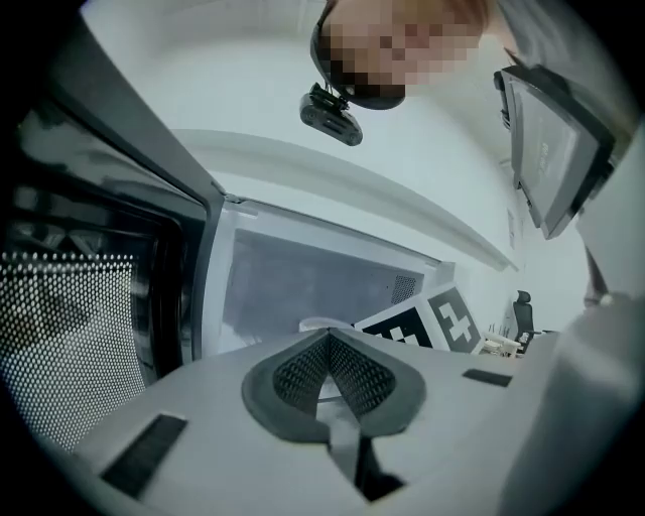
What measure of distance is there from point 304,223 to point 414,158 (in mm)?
982

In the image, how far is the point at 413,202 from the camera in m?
0.819

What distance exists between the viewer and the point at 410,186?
0.717m

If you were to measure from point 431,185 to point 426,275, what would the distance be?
0.859 metres

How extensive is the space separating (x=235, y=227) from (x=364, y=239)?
139mm

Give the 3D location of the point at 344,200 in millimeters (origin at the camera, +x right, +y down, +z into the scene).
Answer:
(107, -300, 776)

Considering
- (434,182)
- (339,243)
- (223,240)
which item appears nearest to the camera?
(223,240)

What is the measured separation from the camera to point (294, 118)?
1.896ft

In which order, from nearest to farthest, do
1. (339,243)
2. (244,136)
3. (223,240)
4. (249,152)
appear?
(223,240) < (339,243) < (244,136) < (249,152)

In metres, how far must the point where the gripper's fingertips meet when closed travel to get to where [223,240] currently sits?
0.125

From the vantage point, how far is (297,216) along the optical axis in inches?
5.81

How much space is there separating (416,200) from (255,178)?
2.934 ft

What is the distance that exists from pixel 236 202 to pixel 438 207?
1047 mm

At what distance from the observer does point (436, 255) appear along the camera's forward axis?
36.66 inches

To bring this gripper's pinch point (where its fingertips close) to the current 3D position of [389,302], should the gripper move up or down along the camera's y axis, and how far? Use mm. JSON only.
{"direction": "down", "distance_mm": 40}

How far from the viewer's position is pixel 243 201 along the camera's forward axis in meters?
0.129

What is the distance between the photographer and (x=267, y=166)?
685 millimetres

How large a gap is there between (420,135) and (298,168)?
87.2 centimetres

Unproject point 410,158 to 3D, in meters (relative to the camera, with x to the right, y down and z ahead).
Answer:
(0.507, -0.573, 0.730)

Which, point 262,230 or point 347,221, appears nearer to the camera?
point 262,230

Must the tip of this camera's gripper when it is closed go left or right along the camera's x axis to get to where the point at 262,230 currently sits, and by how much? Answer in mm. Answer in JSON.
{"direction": "left", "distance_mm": 67}

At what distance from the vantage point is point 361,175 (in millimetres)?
718

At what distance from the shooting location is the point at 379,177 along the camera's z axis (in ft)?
2.271

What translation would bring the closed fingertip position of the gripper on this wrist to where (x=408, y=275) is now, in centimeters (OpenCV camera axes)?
(14.1, -1.9, 13.7)

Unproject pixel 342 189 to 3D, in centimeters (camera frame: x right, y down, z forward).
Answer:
(9.7, -35.7, 77.4)

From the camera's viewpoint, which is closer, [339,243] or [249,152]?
[339,243]
